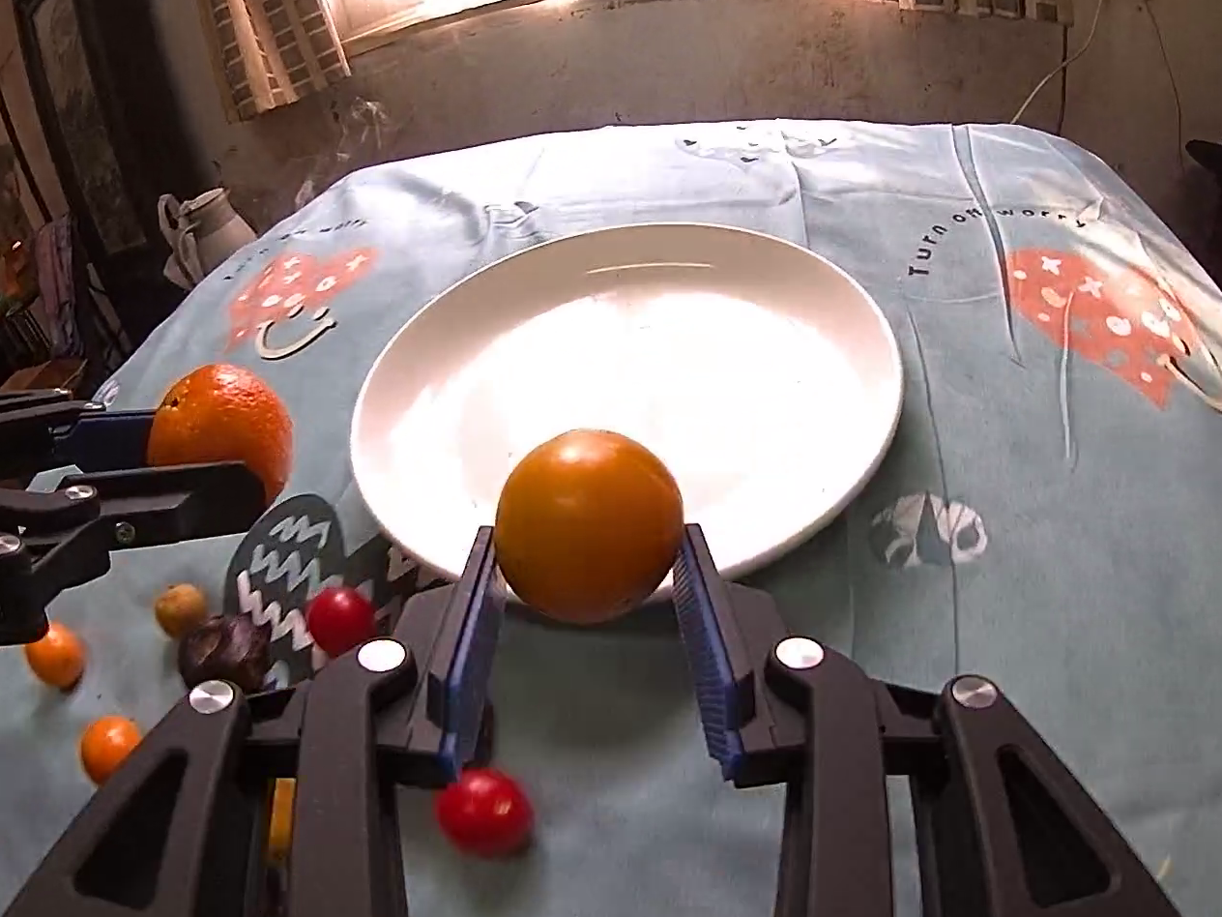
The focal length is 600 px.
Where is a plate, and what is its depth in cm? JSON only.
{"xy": [631, 381], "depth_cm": 29.7}
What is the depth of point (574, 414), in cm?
28.7
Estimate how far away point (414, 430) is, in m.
0.287
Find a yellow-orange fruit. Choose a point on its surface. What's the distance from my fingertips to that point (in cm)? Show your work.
Where the fingertips would meet: pixel (599, 555), depth ≈ 12.9 cm
Yellow-orange fruit: pixel (590, 526), depth ≈ 10.0 cm
Ahead = object depth - fingertip depth = 10.0 - 12.9 = -2.9 cm
Right of the fingertips ≈ -0.2 cm
Down from the fingertips ≈ -1.4 cm
Distance = √(ahead² + right² + down²) = √((-2.9)² + (-0.2)² + (-1.4)²) = 3.2 cm
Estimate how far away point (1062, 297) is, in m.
0.254
